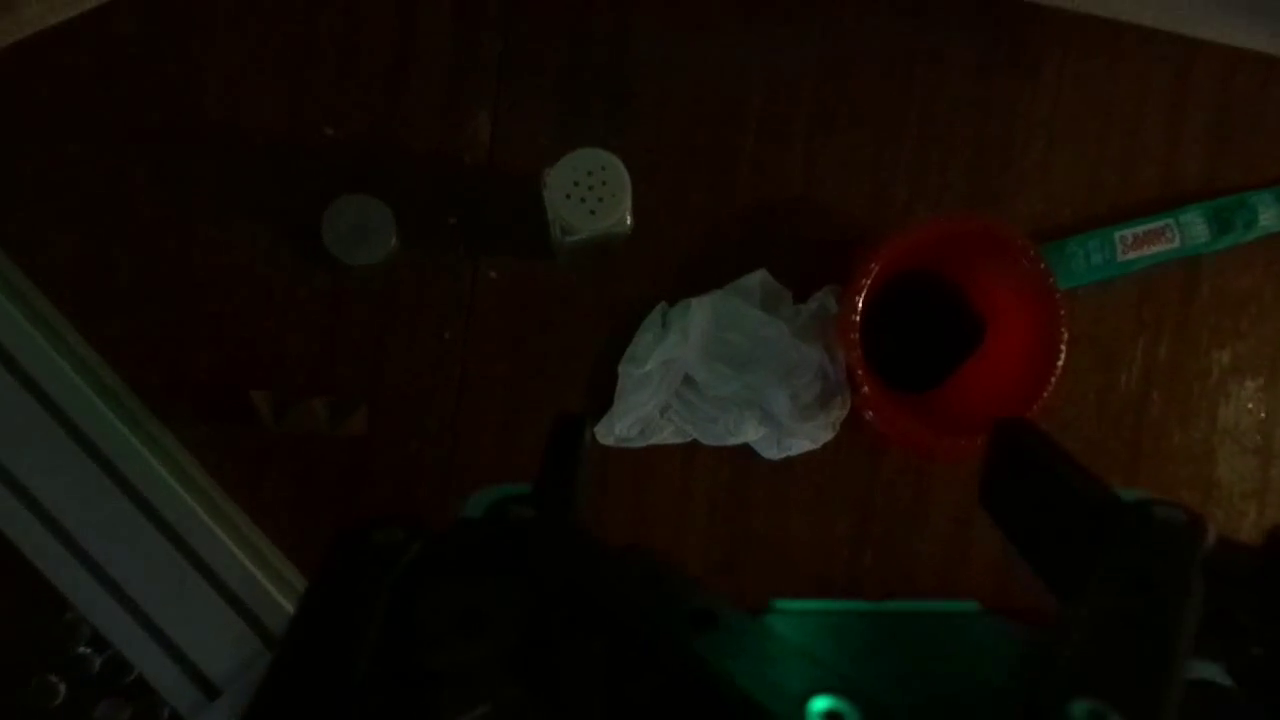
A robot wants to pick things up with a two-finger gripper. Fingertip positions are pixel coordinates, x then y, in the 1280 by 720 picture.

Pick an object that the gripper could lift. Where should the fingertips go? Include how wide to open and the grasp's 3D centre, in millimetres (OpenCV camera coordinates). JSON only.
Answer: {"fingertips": [[931, 275], [932, 205]], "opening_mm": 45, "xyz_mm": [186, -78, 472]}

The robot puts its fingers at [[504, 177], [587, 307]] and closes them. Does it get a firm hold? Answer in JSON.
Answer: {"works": false, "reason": "slips"}

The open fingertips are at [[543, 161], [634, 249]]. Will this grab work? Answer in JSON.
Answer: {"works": true}

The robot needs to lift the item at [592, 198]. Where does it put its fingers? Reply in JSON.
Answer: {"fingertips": [[531, 181], [652, 220]]}

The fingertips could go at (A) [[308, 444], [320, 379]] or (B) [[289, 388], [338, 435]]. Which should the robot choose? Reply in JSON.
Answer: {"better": "A", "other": "too_narrow"}

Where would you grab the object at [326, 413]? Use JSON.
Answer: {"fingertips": [[310, 446], [318, 377]]}

